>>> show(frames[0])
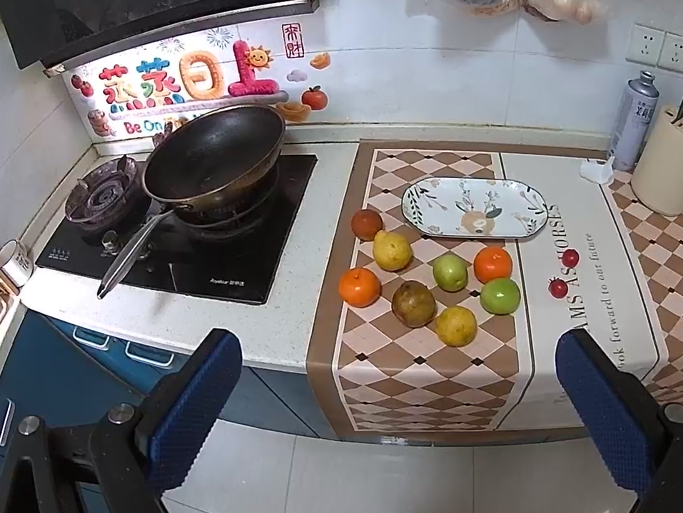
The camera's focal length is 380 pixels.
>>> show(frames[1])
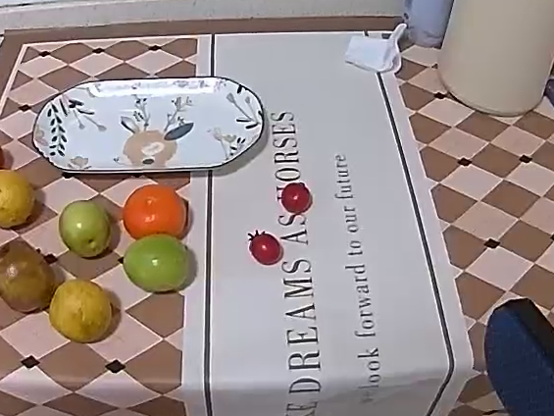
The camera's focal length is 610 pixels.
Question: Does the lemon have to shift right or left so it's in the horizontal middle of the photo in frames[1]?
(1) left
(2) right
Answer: 2

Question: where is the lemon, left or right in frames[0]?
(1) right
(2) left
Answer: 1

